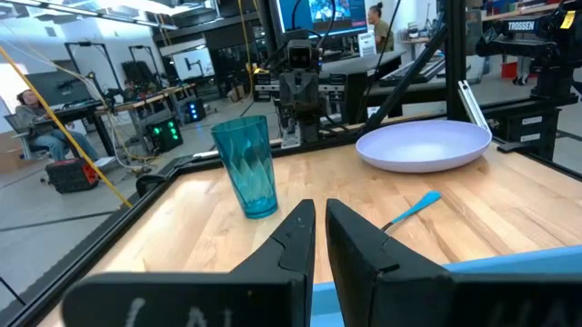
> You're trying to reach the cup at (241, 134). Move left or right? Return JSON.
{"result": "left"}
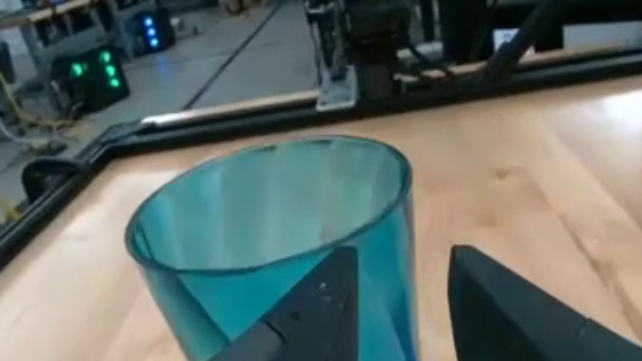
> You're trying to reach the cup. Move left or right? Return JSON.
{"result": "left"}
